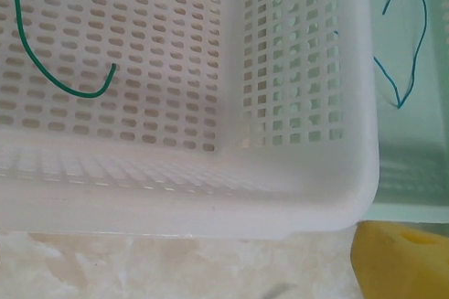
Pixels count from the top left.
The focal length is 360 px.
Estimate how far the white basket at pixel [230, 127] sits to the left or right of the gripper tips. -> 0.044 metres right, more or less.
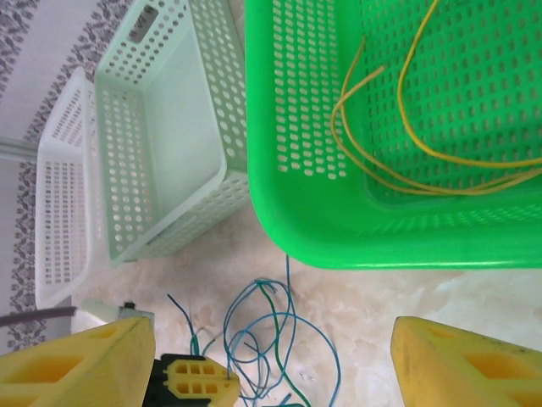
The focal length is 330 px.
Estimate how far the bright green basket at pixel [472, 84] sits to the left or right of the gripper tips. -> 0.137 metres right, more or less.
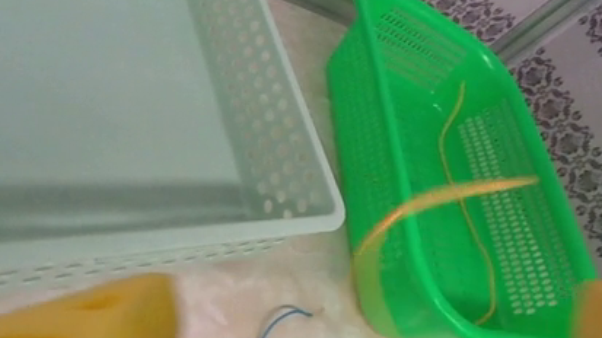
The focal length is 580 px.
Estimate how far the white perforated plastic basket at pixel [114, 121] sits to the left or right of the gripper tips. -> 0.181 metres left, more or less.
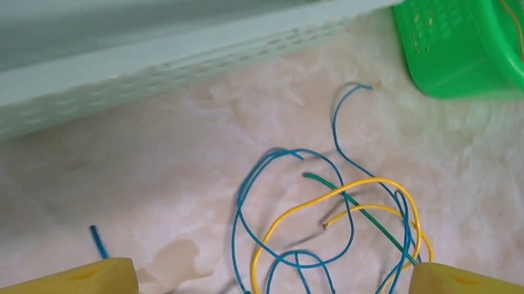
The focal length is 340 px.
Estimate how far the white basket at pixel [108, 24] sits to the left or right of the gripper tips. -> 0.101 metres left, more or less.
